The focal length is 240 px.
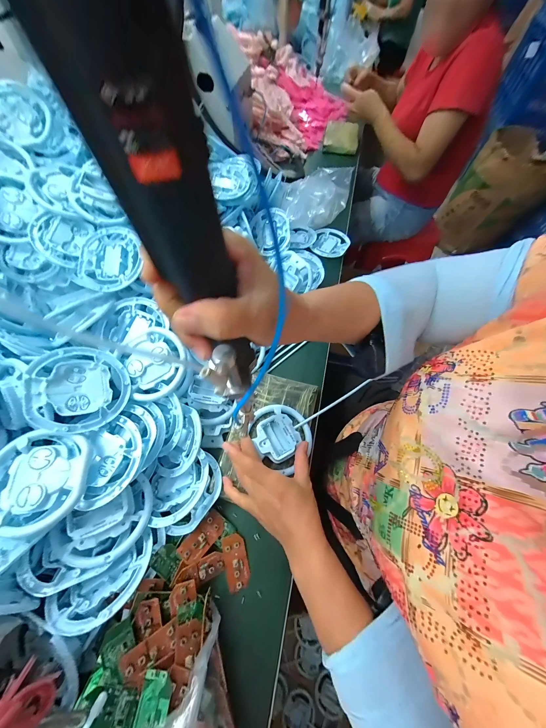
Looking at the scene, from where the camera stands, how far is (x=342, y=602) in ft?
0.797

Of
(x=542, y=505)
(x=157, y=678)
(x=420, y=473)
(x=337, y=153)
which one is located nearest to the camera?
(x=542, y=505)

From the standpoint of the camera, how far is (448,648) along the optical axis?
14.6 cm

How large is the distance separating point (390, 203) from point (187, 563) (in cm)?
127.7

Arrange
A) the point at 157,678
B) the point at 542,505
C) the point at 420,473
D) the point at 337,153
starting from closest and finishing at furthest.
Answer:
the point at 542,505
the point at 420,473
the point at 157,678
the point at 337,153

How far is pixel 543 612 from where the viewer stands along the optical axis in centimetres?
12.2

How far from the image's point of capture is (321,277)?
504 mm

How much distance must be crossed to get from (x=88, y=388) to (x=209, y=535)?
0.248 meters

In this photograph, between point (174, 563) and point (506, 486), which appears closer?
point (506, 486)

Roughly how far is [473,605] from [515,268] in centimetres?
25.0

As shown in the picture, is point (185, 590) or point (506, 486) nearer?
point (506, 486)

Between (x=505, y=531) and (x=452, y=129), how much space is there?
106.7cm

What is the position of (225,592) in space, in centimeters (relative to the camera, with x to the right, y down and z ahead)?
(-6.0, 29.0, 29.9)

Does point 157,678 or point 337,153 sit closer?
point 157,678

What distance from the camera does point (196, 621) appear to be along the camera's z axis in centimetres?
26.6

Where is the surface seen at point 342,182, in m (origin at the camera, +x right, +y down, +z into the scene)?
(0.211, -0.550, 0.715)

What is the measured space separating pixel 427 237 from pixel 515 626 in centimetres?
148.8

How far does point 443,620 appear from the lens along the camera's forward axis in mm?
151

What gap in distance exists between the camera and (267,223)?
1.805 feet

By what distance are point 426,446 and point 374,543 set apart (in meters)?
0.109

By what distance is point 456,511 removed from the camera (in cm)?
16.8

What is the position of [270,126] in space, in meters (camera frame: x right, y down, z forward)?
(-0.009, -0.787, 0.781)

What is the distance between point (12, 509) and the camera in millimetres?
237
